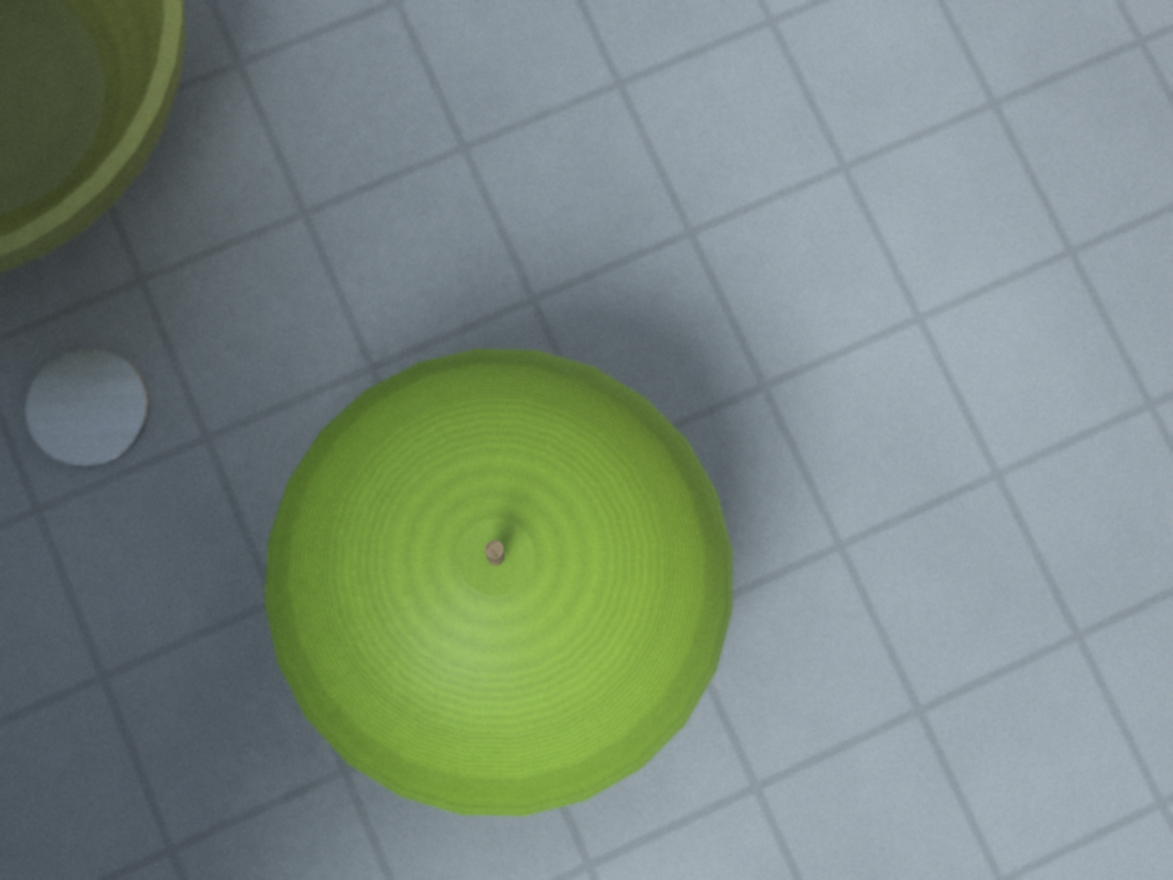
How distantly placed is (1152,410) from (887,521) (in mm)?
57

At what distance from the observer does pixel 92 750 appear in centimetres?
27.2

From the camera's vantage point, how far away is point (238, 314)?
0.943 feet

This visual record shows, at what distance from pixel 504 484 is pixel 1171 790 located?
5.79 inches

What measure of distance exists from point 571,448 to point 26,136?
139 mm

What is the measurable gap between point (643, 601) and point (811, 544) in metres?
0.075

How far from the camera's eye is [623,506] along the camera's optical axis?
21.8cm

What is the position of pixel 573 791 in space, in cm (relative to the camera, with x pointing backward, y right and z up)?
(-22.7, -0.2, -5.3)

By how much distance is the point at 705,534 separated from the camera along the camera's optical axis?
0.749ft

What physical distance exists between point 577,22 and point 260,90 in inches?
2.52

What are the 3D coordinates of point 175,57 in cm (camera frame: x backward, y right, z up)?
(-25.6, -7.0, 6.5)

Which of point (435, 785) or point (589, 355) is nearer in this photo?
point (435, 785)

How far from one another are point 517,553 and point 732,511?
0.081 meters

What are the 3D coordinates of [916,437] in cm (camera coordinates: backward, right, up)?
(-28.8, 6.3, 0.0)

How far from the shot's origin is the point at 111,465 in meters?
0.281

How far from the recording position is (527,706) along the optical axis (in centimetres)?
21.3

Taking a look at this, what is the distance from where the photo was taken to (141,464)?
0.282 meters

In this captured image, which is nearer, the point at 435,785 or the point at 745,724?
the point at 435,785

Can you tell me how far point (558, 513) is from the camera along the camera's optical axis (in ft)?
0.703

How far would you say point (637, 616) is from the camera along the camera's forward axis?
8.51 inches
